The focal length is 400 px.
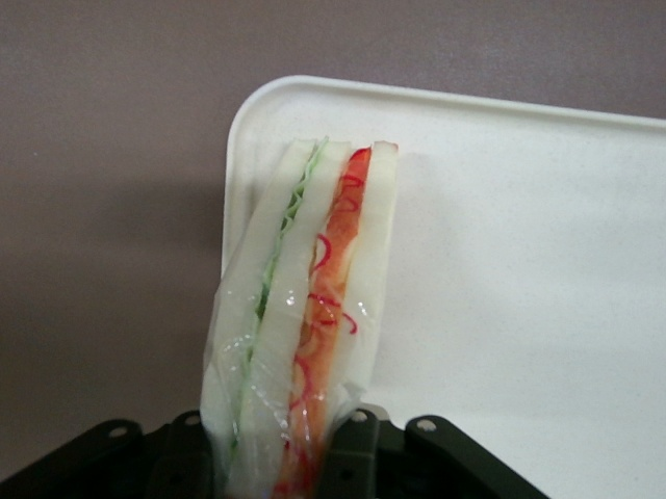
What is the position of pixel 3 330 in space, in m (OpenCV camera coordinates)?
(-0.194, 0.044, 0.235)

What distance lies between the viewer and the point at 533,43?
0.182m

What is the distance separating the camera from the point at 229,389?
113 mm

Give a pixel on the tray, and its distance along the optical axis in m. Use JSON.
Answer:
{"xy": [520, 259], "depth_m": 0.203}

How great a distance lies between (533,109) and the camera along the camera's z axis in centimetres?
18.6

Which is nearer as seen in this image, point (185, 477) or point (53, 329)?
point (185, 477)

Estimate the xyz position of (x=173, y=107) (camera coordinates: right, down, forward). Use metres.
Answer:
(-0.080, -0.073, 0.198)

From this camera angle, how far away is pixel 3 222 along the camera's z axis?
8.60 inches

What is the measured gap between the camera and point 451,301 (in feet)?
0.691

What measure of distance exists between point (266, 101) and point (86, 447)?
15.4 centimetres

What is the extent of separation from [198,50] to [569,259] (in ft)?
0.686

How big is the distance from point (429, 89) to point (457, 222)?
65 mm

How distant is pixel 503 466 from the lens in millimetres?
95

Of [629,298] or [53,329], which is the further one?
[53,329]

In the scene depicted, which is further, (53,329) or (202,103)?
(53,329)

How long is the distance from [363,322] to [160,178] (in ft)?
0.473

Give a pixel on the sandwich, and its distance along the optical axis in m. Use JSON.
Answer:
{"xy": [297, 334], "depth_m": 0.118}

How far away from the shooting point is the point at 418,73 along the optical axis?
188 millimetres

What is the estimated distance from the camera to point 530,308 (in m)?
0.209
